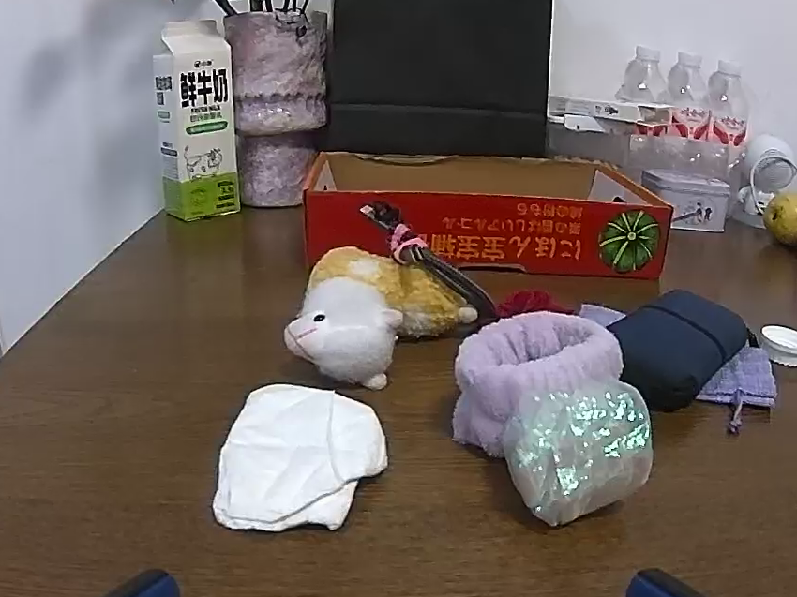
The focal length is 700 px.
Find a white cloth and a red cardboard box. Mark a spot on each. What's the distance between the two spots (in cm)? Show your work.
White cloth: at (296, 453), depth ≈ 32.5 cm
Red cardboard box: at (541, 216), depth ≈ 57.7 cm
Difference in the image plane ≈ 24.8 cm
Depth difference = 57.7 - 32.5 = 25.2 cm
Total distance = sqrt(difference in the image plane^2 + depth difference^2) = sqrt(24.8^2 + 25.2^2) = 35.4 cm
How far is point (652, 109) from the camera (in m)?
0.727
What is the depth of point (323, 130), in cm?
78.5
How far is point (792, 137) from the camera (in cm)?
86.8
